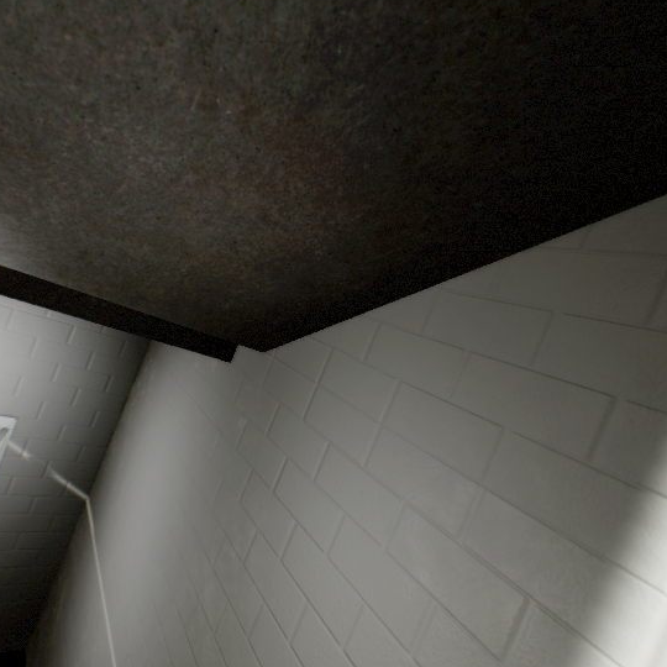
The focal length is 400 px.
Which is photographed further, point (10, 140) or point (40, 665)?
point (40, 665)

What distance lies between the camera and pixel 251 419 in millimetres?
1954

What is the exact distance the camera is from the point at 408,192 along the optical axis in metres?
0.98

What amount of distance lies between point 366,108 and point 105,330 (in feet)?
10.6

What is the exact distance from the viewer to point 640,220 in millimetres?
984

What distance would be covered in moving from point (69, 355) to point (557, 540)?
11.6 feet

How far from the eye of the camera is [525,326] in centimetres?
110

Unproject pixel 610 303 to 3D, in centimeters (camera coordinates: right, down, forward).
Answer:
(67, -7, 97)

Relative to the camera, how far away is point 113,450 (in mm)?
3396

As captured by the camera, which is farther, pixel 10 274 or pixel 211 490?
pixel 211 490

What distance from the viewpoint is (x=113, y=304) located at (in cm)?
186

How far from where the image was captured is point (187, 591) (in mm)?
1900

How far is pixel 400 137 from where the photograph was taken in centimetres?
84

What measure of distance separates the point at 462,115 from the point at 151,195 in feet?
2.50

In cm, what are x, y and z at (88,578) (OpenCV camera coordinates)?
(-186, 186, 291)

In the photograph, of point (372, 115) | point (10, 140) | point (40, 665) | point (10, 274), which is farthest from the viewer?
point (40, 665)

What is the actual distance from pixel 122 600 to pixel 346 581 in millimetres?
1942

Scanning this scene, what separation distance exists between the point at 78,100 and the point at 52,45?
0.10 m

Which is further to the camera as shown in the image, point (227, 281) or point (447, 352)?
point (227, 281)

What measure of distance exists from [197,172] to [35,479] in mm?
3554

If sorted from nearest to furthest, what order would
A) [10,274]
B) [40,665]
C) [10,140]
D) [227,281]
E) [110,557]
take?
[10,140]
[227,281]
[10,274]
[110,557]
[40,665]

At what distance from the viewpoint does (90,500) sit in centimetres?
342

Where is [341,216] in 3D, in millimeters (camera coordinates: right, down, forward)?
(20, -312, 1070)
